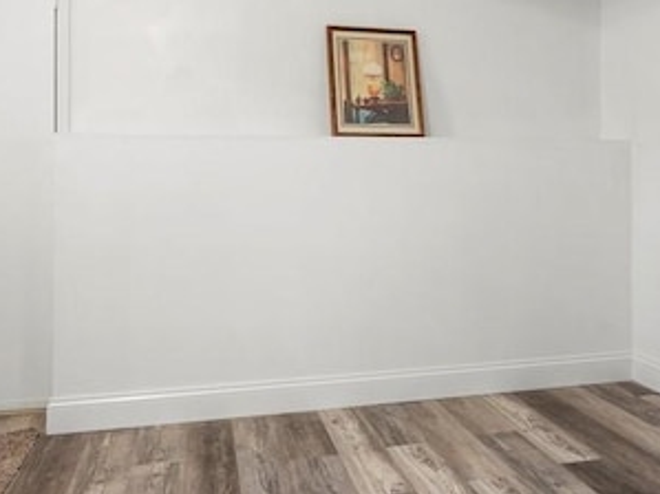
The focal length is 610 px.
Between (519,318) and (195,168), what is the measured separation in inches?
65.4

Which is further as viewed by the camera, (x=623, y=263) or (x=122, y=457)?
(x=623, y=263)

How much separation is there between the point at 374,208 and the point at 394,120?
0.48m

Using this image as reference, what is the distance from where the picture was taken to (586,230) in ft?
9.74

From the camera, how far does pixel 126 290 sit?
254cm

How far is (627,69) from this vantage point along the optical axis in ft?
9.68

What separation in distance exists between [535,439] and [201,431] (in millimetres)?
1309

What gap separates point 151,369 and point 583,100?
2.52m

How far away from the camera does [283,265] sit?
2.67 meters

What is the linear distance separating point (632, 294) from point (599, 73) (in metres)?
1.17

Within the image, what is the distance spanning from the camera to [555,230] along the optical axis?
2929 mm

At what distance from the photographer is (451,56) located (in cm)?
297

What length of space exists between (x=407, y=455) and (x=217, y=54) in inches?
73.8

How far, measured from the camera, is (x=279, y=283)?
2674mm

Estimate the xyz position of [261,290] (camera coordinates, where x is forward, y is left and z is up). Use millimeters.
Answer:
(2661, 293, -171)

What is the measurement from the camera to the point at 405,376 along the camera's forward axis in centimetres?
282

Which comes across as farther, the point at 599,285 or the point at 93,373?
the point at 599,285

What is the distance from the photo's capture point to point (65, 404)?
2.52 metres

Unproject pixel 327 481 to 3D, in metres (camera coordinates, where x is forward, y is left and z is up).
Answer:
(2.12, 0.01, -0.77)

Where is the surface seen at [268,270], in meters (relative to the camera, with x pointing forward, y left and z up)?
(2.66, 0.27, -0.09)
